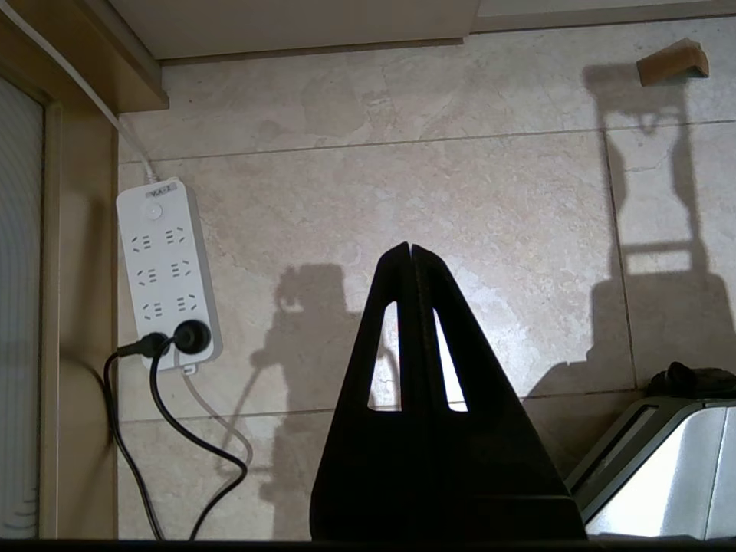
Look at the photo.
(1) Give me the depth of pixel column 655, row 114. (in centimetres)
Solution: about 64.5 centimetres
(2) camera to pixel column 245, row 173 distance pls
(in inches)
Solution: about 25.4 inches
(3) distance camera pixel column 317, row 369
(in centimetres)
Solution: about 61.2 centimetres
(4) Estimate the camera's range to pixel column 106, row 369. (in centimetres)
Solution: about 57.4 centimetres
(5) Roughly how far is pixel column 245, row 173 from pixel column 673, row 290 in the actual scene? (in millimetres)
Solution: about 558 millimetres
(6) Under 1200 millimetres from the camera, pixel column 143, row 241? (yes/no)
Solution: yes
